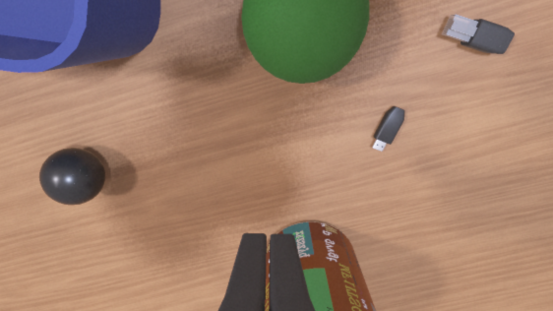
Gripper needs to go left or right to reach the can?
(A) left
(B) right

B

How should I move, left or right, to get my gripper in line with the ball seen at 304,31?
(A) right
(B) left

A

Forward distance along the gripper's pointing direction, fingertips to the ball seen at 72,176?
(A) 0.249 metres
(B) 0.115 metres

B

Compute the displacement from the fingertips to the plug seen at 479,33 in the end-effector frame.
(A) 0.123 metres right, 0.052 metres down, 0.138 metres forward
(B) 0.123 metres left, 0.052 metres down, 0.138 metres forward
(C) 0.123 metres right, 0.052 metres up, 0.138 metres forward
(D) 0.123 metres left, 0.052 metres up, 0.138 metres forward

C

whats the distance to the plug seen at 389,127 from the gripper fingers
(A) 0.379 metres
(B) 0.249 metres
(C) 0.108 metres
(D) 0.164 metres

D

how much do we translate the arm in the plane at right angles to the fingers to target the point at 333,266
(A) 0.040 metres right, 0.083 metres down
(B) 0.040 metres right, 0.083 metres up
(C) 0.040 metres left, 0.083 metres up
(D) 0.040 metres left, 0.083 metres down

A

